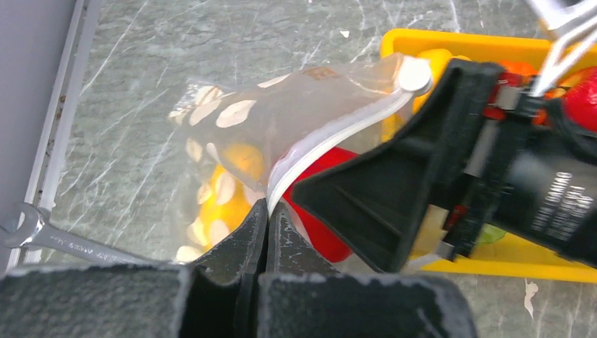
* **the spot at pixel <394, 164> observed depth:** 16 centimetres
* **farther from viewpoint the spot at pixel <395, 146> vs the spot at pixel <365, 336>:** the spot at pixel <395, 146>
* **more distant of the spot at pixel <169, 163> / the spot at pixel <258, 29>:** the spot at pixel <258, 29>
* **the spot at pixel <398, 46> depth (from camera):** 37 centimetres
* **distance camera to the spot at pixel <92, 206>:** 35 centimetres
